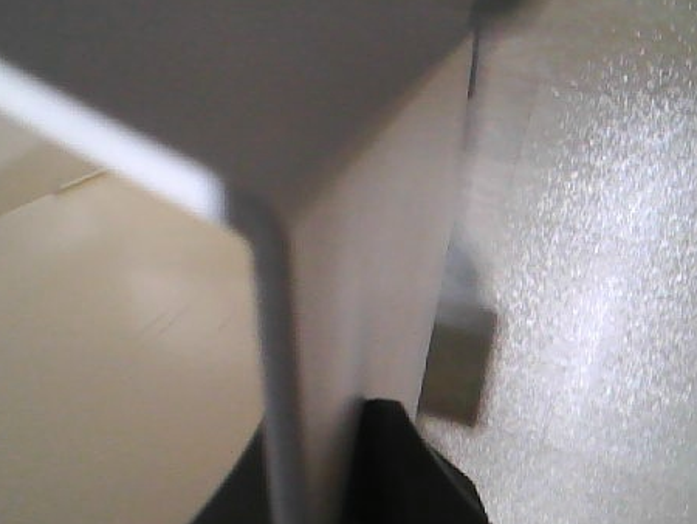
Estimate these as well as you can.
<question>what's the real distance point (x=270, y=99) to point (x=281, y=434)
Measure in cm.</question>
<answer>4</answer>
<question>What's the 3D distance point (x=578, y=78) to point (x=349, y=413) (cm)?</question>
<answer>68</answer>
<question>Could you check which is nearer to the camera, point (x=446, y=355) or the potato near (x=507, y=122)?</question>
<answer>can't see any potato</answer>
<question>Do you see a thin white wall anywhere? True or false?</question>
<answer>true</answer>
